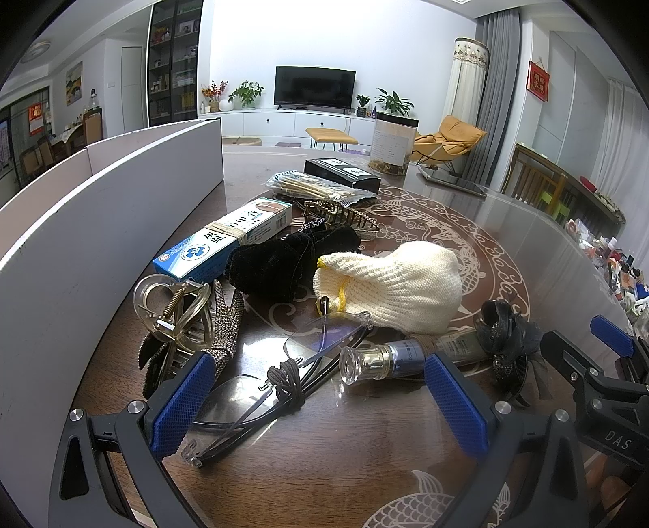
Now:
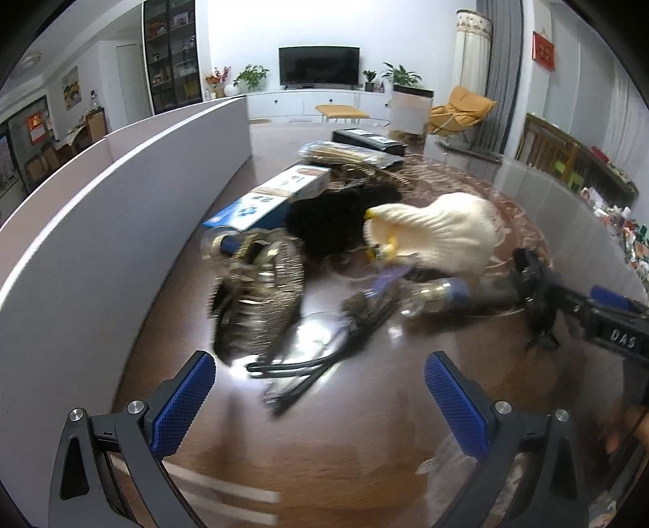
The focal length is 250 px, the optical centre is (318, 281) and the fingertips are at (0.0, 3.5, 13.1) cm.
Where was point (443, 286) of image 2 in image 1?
[388, 353]
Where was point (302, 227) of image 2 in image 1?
[246, 274]
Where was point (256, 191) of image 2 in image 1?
[210, 228]
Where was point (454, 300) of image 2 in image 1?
[401, 367]
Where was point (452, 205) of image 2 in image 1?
[412, 257]
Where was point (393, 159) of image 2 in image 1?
[360, 196]
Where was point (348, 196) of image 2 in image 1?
[299, 242]
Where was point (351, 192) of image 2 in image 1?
[303, 237]
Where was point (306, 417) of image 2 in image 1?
[229, 475]
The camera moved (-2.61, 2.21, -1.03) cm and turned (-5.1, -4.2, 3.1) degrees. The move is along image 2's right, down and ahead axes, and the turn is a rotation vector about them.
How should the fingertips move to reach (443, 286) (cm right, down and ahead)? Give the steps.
Same point in image 1: (388, 353)
Lens distortion: too large to triangulate
Depth by eye ≈ 14.0 cm
Right of the camera ≈ 7.7 cm
Down from the camera ≈ 0.3 cm
From the fingertips = (right, down, depth) - fingertips = (7.7, 0.3, 14.0) - (0.0, 3.5, 13.1) = (7.7, -3.2, 0.9) cm
Between the fingers? no
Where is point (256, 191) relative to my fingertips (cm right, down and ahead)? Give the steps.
Same point in image 1: (210, 228)
Lens distortion: too large to triangulate
Depth by eye ≈ 21.5 cm
Right of the camera ≈ -5.7 cm
Down from the camera ≈ -8.2 cm
From the fingertips = (right, down, depth) - fingertips = (-5.7, -8.2, 21.5) - (0.0, 3.5, 13.1) = (-5.7, -11.7, 8.4) cm
Between the fingers? no
